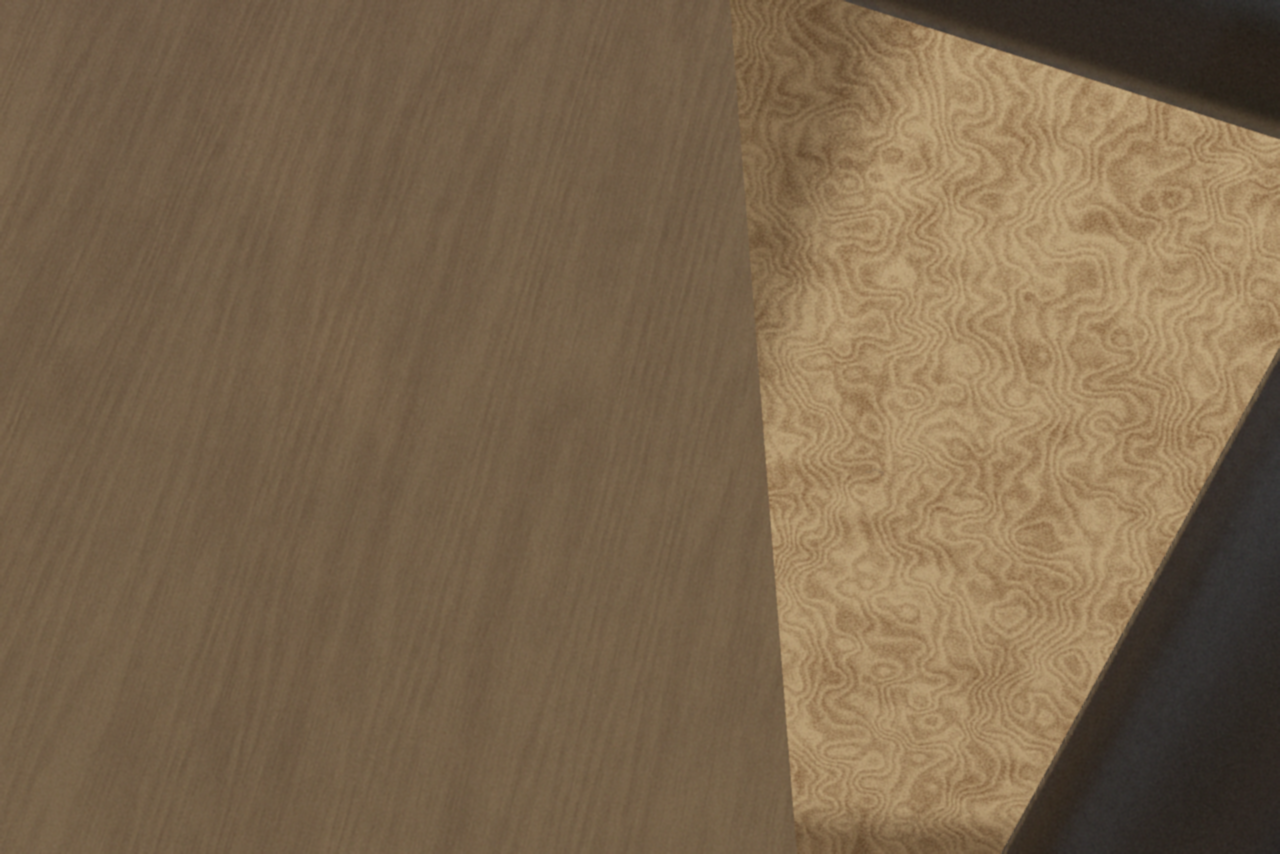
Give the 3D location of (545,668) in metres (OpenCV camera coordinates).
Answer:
(-0.046, 0.119, 2.155)

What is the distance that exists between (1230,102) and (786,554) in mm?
600

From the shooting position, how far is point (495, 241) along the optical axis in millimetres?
2437

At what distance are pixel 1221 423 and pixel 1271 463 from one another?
0.534 meters

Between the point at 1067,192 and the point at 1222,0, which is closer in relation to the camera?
the point at 1222,0

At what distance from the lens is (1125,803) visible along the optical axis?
1.831 ft

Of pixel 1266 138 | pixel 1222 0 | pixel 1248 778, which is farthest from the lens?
pixel 1266 138

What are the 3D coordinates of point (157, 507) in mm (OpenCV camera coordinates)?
(-251, 42, 2277)

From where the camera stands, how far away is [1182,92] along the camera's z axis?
1.669 ft

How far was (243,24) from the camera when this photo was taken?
2.631 meters

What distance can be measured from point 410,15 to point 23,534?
501 millimetres

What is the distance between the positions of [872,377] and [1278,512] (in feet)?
1.769

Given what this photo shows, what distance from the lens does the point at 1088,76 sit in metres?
0.525

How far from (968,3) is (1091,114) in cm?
48.3

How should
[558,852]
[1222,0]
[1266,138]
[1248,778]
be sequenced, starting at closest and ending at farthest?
[1222,0]
[1248,778]
[1266,138]
[558,852]

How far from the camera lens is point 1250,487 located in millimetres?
525

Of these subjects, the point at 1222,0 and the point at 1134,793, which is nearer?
the point at 1222,0

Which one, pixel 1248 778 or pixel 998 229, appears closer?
pixel 1248 778

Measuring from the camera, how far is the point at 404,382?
7.689 ft

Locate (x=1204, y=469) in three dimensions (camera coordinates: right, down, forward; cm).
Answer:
(13.7, 1.0, 106.0)

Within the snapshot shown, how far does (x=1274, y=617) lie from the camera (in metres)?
0.524

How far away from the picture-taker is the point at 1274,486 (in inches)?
20.41

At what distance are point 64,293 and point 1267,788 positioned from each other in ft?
6.358
